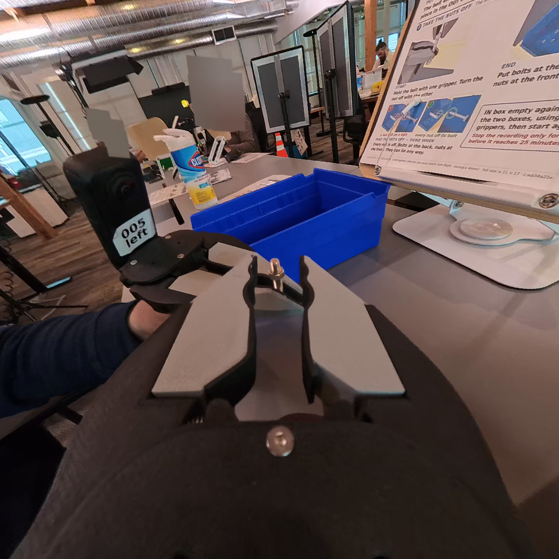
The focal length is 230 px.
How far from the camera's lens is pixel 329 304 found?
0.10m

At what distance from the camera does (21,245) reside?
4.28m

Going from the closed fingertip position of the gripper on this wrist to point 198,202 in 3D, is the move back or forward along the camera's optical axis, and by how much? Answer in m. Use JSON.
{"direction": "forward", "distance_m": 0.646}

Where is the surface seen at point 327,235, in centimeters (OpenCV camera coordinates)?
(6.9, -6.3, 34.0)

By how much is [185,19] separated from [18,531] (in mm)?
7465

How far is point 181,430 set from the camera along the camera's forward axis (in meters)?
0.05

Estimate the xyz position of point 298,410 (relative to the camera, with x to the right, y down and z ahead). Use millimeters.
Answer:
(18, 126, 224)

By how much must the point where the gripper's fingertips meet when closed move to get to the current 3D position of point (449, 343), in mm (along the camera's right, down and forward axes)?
(175, 80, 87)

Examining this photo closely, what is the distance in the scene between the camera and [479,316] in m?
0.26

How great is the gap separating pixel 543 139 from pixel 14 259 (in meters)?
3.36

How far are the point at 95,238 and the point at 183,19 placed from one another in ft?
16.25

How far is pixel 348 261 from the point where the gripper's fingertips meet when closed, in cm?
26.1

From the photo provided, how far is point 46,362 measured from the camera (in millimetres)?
286

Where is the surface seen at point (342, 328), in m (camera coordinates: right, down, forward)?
(0.022, 0.017, 0.083)

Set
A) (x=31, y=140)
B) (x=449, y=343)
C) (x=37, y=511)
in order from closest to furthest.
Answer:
(x=449, y=343), (x=37, y=511), (x=31, y=140)

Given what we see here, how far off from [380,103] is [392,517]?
1.520 feet

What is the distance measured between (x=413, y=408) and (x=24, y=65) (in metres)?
7.80

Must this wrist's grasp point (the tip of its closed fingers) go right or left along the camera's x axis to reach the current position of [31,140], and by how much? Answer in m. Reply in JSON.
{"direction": "left", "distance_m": 5.286}

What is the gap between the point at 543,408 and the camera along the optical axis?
0.599ft

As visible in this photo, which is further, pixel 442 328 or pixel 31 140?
pixel 31 140

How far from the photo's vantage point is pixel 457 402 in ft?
0.20

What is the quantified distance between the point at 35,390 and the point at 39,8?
6.96m

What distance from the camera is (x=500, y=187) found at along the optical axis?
0.714 ft

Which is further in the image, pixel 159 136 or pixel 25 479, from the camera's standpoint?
pixel 159 136

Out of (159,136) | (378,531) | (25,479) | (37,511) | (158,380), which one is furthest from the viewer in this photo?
(159,136)

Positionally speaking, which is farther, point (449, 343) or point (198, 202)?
point (198, 202)

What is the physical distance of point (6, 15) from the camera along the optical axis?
381.6 cm
